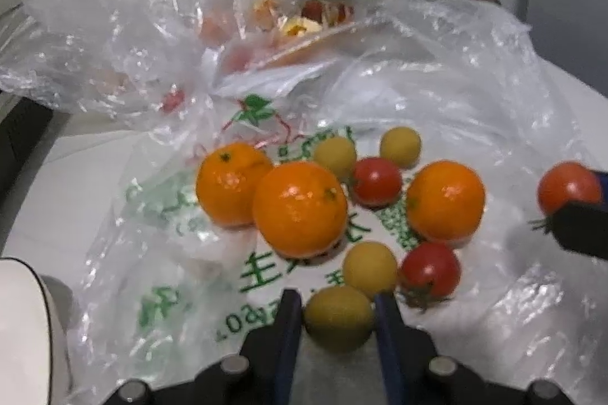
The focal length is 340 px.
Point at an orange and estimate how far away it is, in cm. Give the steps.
Pixel: (298, 201)
Opposite edges: (300, 161), (300, 258)
Size in pixels = 258 - 161 = 97 px
Real size ≈ 4.3 cm
Distance = focal length × real size / size in pixels = 340 × 4.3 / 97 = 15.1 cm
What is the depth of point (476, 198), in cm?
14.8
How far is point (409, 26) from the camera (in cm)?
19.0
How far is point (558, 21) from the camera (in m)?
0.413
